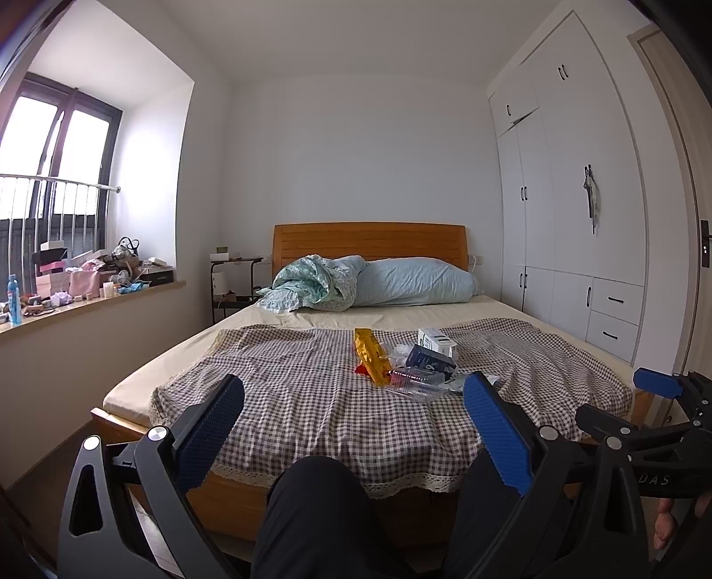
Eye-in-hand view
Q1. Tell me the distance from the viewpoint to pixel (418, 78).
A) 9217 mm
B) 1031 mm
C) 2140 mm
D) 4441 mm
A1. C) 2140 mm

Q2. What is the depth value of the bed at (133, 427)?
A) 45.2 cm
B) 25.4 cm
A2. A) 45.2 cm

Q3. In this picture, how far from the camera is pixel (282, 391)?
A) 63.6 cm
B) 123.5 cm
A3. A) 63.6 cm

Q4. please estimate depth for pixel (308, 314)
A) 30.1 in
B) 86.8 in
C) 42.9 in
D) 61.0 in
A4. D) 61.0 in

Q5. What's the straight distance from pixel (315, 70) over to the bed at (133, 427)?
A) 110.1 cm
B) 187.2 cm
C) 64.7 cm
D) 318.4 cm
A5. D) 318.4 cm

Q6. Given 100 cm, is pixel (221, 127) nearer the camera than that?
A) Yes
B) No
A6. B) No

